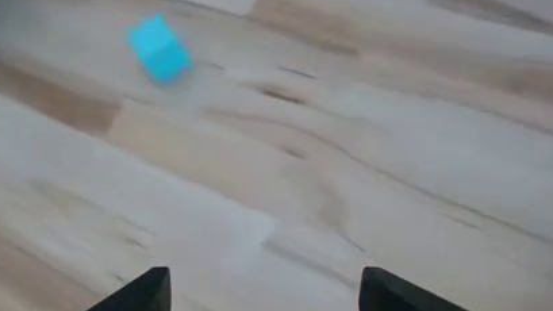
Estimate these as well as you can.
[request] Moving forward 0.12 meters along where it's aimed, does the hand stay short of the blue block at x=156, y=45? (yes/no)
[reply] Yes.
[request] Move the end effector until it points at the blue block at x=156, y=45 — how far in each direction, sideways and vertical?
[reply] You'd go 0.060 meters to the left and 0.060 meters up.
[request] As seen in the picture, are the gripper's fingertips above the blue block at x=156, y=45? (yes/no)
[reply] No.
